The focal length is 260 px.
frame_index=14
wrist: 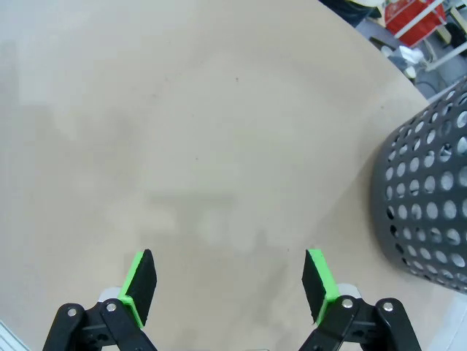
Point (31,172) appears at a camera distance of 22.1 cm.
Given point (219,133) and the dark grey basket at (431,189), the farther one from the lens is point (219,133).
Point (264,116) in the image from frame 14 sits 27.4 cm from the camera.
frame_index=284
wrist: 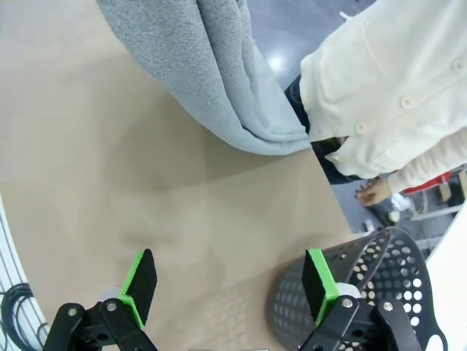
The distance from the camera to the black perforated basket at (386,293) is 40.2 cm.
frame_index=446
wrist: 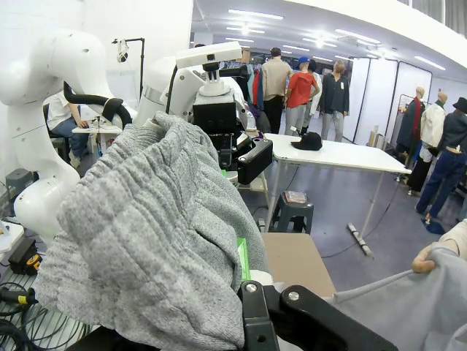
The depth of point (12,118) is 50.2 cm.
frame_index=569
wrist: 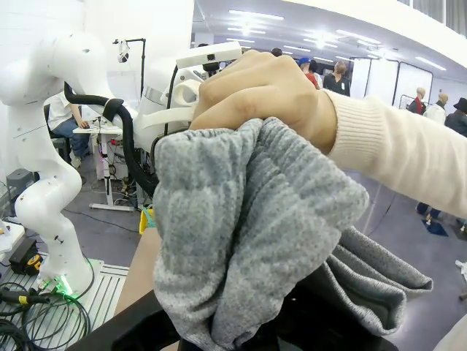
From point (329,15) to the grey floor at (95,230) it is 464.2 cm.
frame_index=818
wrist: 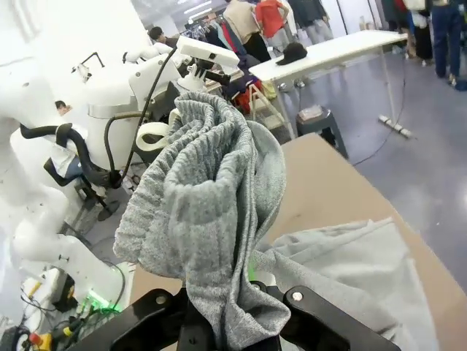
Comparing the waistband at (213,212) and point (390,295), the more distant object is point (390,295).
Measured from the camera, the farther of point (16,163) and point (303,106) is point (303,106).
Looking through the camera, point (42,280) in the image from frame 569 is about 67.0 cm away.
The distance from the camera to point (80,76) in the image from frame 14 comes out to 24.2 cm.
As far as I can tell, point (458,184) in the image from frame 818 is 128.5 cm from the camera.
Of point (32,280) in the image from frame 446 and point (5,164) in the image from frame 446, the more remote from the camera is point (5,164) in the image from frame 446.
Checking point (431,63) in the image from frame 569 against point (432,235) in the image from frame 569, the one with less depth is point (432,235) in the image from frame 569.
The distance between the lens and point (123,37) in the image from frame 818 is 332.7 cm.
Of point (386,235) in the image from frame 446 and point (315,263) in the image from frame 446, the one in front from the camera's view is point (315,263) in the image from frame 446.
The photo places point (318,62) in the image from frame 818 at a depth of 150.7 cm.
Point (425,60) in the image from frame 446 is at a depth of 423.4 cm.
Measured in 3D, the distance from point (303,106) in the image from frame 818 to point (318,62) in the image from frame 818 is 175.0 cm.
